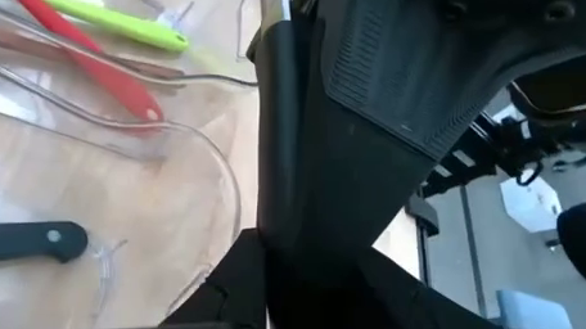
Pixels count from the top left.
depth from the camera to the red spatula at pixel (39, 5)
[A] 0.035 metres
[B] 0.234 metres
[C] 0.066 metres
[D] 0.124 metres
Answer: B
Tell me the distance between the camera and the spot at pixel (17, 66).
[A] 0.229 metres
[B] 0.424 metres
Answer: A
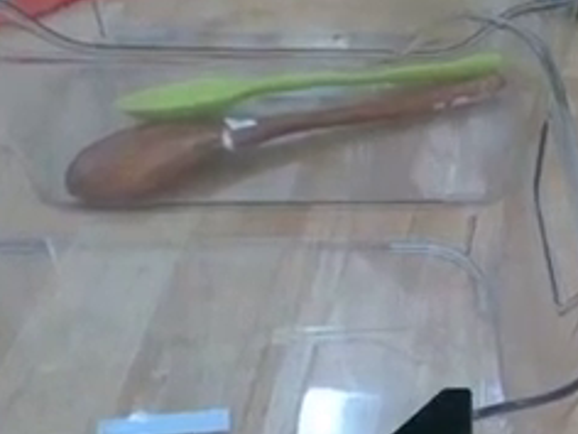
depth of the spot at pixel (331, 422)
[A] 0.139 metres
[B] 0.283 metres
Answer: B
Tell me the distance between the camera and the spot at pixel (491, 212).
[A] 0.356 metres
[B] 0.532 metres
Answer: A
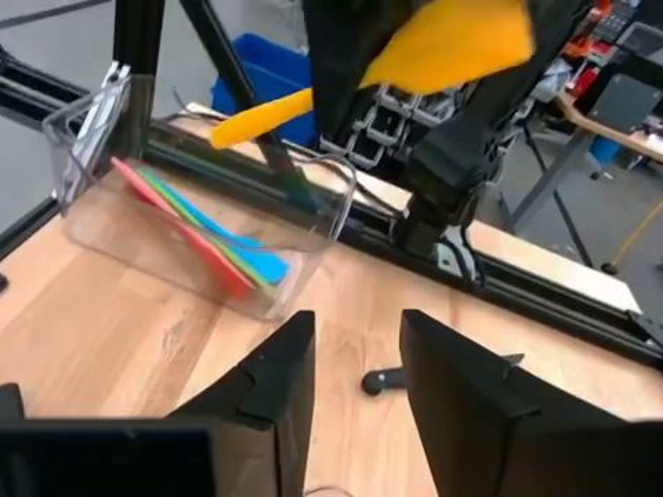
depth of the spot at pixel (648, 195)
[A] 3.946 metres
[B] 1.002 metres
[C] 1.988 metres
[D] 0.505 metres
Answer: A
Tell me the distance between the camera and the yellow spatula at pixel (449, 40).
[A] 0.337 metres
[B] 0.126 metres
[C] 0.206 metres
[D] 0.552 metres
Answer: C
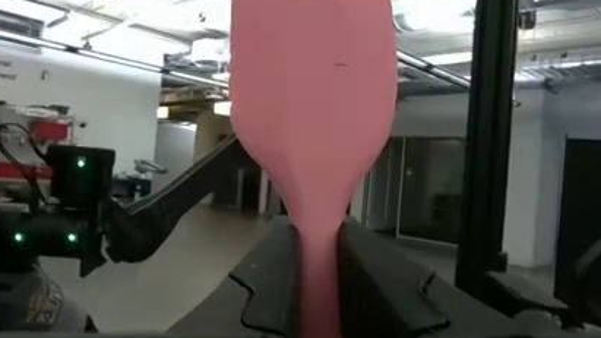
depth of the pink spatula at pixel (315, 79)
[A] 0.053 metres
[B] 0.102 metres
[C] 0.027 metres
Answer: B
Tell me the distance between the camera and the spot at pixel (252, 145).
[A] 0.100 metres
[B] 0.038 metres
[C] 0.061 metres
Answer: A
